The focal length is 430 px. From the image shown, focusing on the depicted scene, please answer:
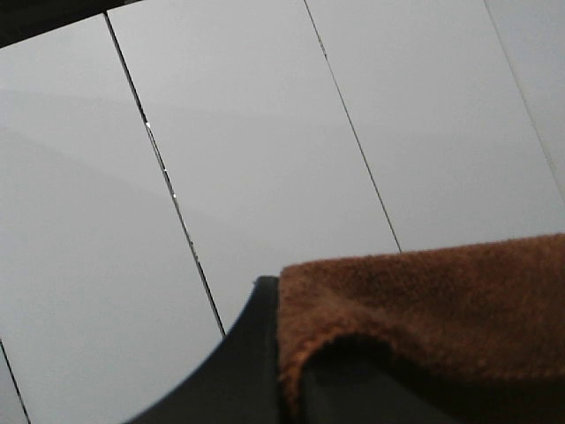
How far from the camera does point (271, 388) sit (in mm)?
68

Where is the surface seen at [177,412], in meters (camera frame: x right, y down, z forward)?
(-0.014, 0.030, 0.061)

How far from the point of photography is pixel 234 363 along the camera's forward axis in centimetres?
7.6

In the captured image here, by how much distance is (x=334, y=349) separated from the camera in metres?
0.080

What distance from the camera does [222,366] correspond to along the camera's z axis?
0.247 ft

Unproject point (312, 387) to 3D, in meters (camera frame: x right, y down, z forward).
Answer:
(0.005, 0.030, 0.068)

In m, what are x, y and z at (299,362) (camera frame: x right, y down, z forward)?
(0.003, 0.030, 0.077)

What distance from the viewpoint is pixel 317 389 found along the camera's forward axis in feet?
0.220

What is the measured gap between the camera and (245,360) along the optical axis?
7.7 cm

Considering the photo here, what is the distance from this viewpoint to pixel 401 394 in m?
0.066

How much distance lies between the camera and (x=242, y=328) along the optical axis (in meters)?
0.088

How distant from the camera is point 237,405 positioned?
6.2 cm
